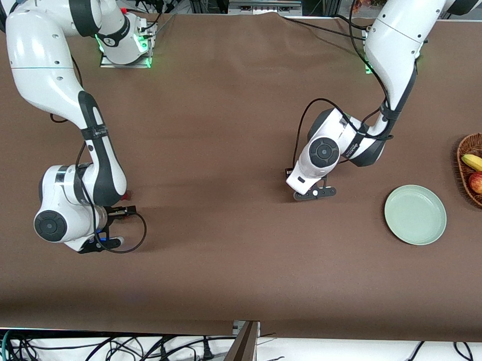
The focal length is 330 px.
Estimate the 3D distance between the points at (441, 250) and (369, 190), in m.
0.29
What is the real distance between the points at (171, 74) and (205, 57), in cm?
14.6
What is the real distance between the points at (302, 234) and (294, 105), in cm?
47.4
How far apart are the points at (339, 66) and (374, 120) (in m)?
0.26
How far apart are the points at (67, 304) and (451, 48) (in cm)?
162.7
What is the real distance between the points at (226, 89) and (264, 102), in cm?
15.2
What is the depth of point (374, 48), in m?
0.68
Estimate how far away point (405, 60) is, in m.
0.67
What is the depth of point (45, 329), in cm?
96.3
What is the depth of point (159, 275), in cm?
100.8
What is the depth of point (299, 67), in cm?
125.1
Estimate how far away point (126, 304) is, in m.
0.98
